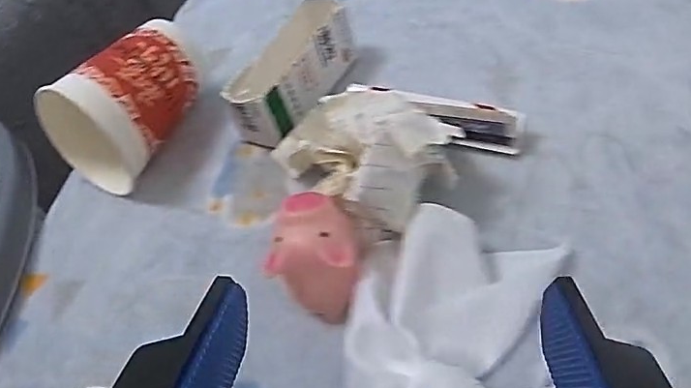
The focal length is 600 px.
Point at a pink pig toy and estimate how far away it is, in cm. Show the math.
Pixel: (317, 254)
Edge pixels: (270, 242), (361, 270)
Size in pixels = √((361 - 270)² + (270 - 242)²) = 95 px
Physical size ≈ 3.6 cm
Depth = focal length · physical size / size in pixels = 600 · 3.6 / 95 = 22.7 cm
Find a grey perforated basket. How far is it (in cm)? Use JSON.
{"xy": [3, 192], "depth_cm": 28.3}
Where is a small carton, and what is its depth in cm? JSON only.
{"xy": [293, 75], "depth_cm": 29.0}
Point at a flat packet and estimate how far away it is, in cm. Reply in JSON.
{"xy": [477, 119], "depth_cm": 26.7}
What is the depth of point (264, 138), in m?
0.296
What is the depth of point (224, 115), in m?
0.329
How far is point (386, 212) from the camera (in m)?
0.223
